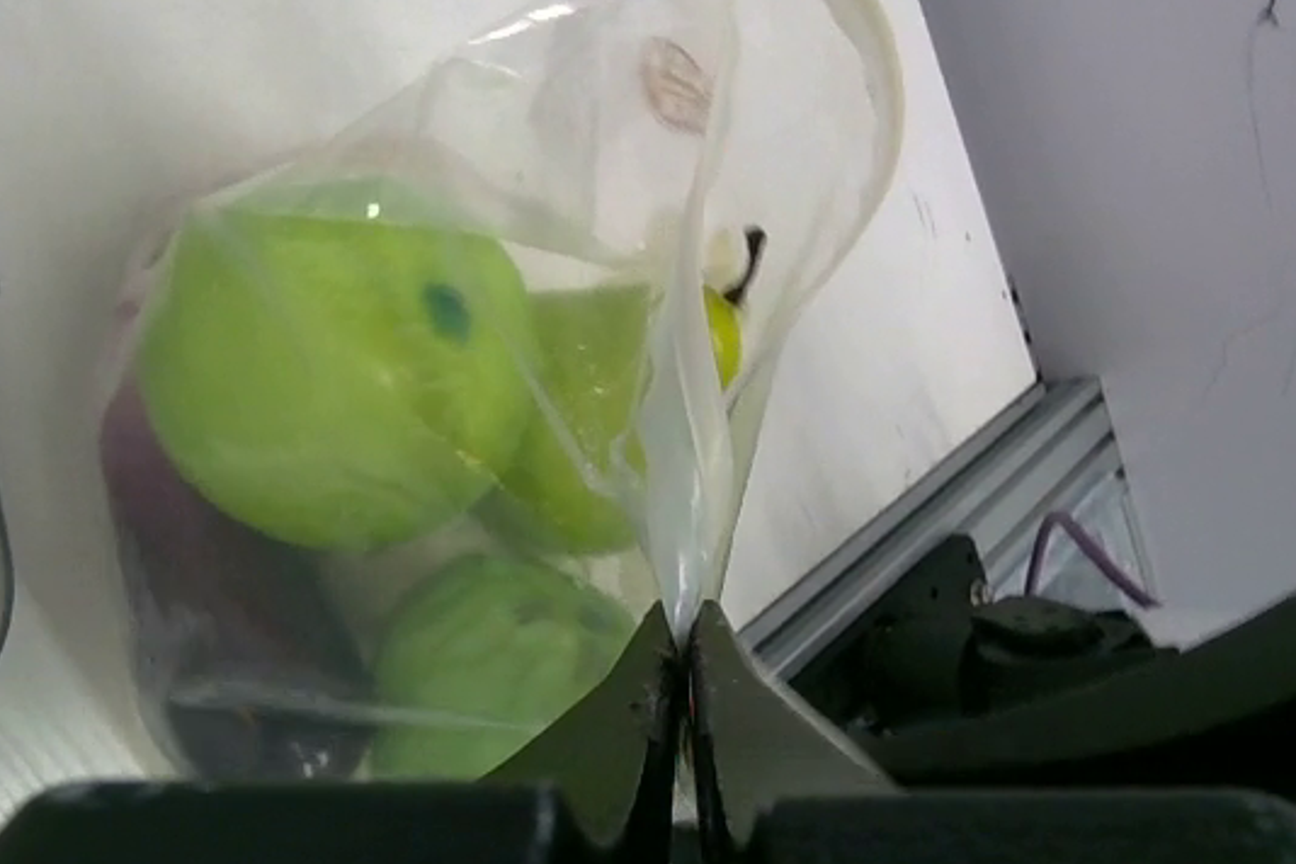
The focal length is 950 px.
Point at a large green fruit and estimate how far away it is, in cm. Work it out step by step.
Location: (331, 362)
Edge pixels: (136, 360), (529, 404)
Apparent size = √((529 - 136)² + (404 - 360)²) = 395 px
Real size ≈ 9.1 cm
Depth = focal length × real size / apparent size = 950 × 9.1 / 395 = 21.9 cm
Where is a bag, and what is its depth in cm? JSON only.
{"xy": [438, 379], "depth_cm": 21.6}
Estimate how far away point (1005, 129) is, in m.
0.625
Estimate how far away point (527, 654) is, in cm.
24.4
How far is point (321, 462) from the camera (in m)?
0.217
